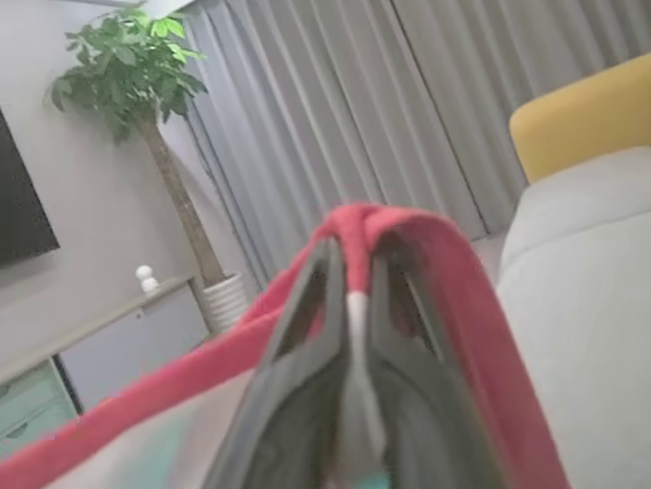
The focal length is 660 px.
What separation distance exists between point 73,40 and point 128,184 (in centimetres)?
82.9

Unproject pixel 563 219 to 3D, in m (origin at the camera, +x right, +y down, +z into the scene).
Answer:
(0.682, -0.072, 1.846)

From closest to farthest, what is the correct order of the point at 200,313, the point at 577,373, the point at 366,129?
the point at 577,373 < the point at 200,313 < the point at 366,129

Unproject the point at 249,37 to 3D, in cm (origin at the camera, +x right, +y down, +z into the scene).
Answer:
(-47.6, -129.9, 407.6)

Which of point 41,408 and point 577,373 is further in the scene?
point 41,408

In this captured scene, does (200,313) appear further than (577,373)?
Yes

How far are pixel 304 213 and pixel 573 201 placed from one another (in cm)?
236.4

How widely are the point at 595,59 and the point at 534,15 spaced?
40.9 cm

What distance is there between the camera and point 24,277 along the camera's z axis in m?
2.97

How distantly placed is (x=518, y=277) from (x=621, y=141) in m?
1.54

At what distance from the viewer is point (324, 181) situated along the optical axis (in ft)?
13.55

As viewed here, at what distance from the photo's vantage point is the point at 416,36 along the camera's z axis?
146.24 inches

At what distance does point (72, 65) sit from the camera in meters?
3.60

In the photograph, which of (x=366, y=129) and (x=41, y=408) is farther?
(x=366, y=129)

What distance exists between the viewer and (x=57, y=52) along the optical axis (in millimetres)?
3556

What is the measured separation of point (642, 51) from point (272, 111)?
85.74 inches

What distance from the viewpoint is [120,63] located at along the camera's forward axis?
3388 mm

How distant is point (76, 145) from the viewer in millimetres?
3480

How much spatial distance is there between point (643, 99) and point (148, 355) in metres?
2.36

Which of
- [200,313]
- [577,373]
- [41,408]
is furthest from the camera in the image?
[200,313]

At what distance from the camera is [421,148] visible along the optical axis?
3.84 meters

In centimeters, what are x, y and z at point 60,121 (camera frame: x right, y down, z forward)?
(-137.4, -63.9, 342.9)

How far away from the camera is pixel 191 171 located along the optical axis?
4171 mm
